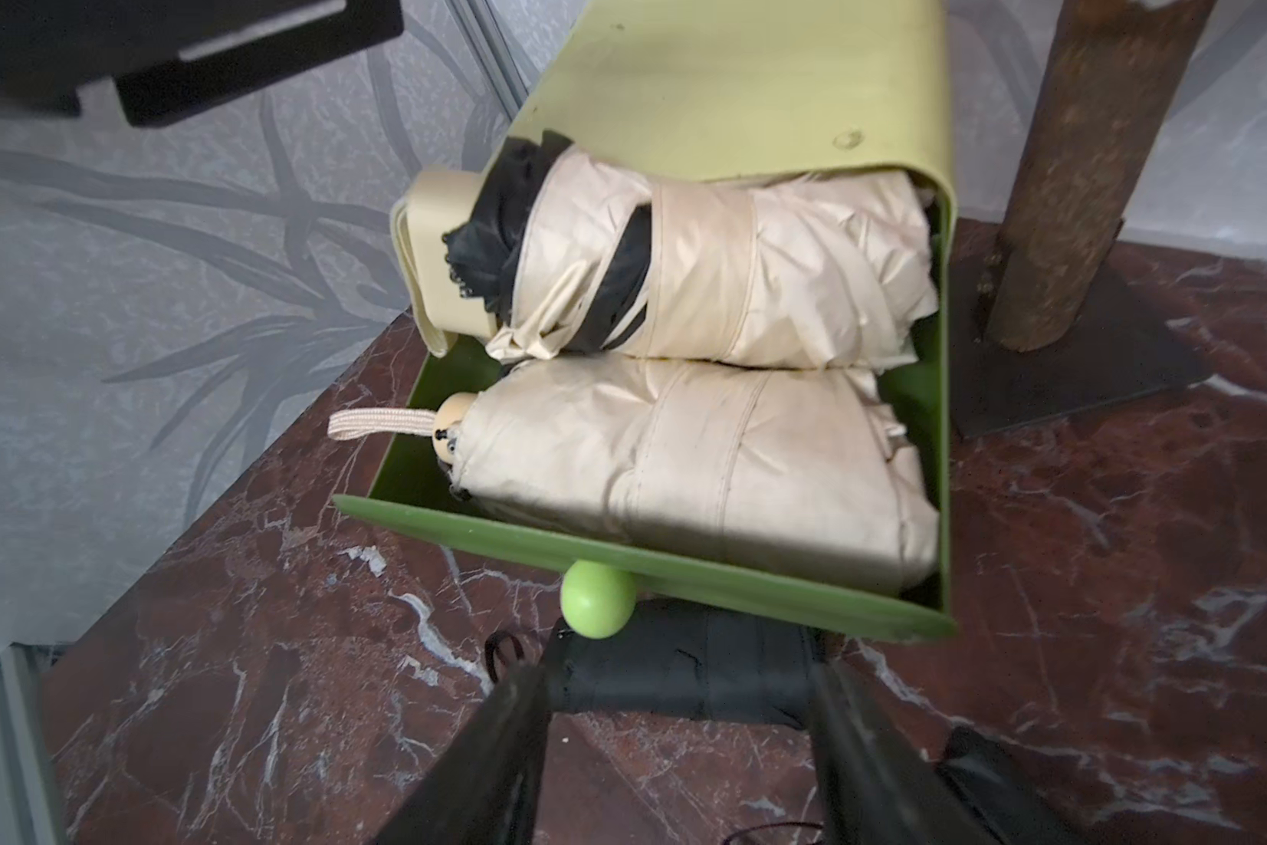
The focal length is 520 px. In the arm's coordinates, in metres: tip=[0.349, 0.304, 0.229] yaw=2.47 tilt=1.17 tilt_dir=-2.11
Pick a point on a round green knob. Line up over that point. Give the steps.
Round green knob: at (597, 593)
Going straight down, the gripper lands at: (807, 783)
Offset right in the image ≈ -0.038 m
Offset up in the image ≈ 0.032 m
Image right, in the arm's axes = (cos(yaw), sin(yaw)) = (cos(2.47), sin(2.47)) = (-0.783, 0.622)
Image up, in the arm's axes = (-sin(yaw), cos(yaw)) = (-0.622, -0.783)
Move = offset right * image right + offset up * image up = -0.038 * (-0.783, 0.622) + 0.032 * (-0.622, -0.783) = (0.010, -0.049) m
Goal = tip + move = (0.349, 0.304) + (0.010, -0.049) = (0.359, 0.255) m
Length of the move = sqrt(0.010^2 + (-0.049)^2) = 0.050 m
Lined up to begin with (within 0.02 m)? 0.050 >= 0.02, so no
